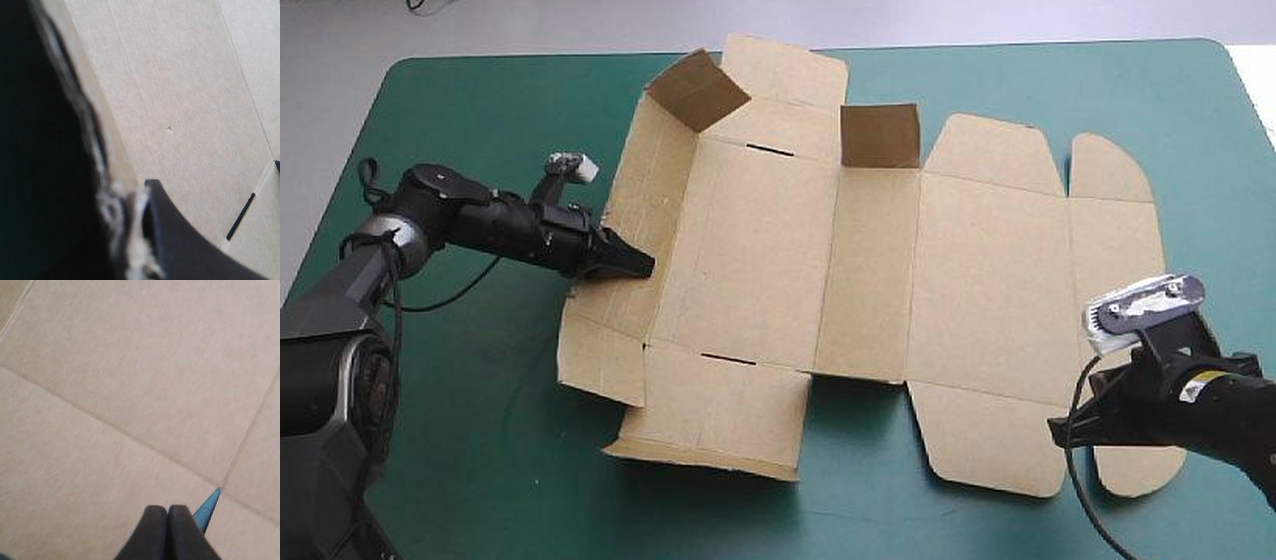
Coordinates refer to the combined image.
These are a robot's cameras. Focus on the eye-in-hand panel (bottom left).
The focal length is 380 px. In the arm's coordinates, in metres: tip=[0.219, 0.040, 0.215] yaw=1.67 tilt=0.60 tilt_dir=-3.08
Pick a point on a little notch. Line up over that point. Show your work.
Little notch: pixel (208, 504)
Going straight down, the gripper lands at: (157, 528)
Gap right in the picture ≈ 0.034 m
Gap up in the picture ≈ 0.017 m
Picture right, in the arm's axes = (cos(yaw), sin(yaw)) = (cos(1.67), sin(1.67)) = (-0.099, 0.995)
Picture up, in the arm's axes = (-sin(yaw), cos(yaw)) = (-0.995, -0.099)
Move = gap right * picture right + gap up * picture up = 0.034 * (-0.099, 0.995) + 0.017 * (-0.995, -0.099) = (-0.020, 0.032) m
Target = tip + move = (0.219, 0.040) + (-0.020, 0.032) = (0.199, 0.072) m
Length of the move = sqrt((-0.020)^2 + 0.032^2) = 0.038 m
Lined up to begin with (within 0.02 m)? 0.038 >= 0.02, so no
